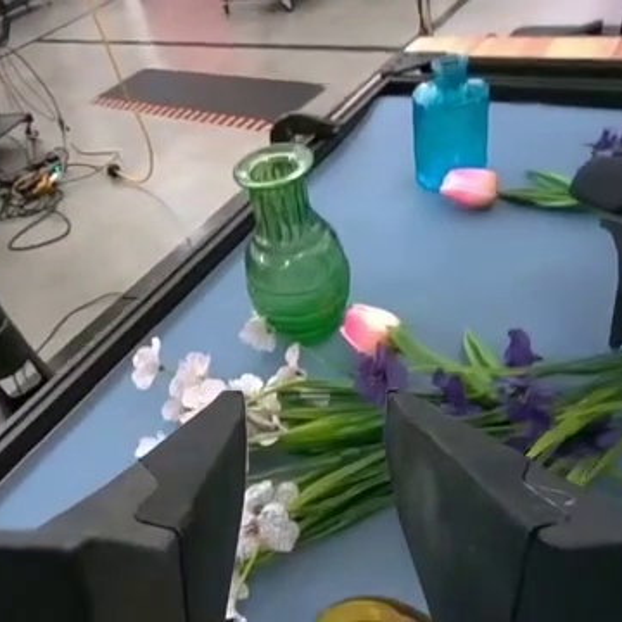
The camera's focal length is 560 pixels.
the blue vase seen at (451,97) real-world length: 9 centimetres
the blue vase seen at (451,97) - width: 6 centimetres
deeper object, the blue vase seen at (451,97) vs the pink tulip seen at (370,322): the blue vase
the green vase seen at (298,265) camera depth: 36 centimetres
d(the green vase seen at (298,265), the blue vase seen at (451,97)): 22 centimetres
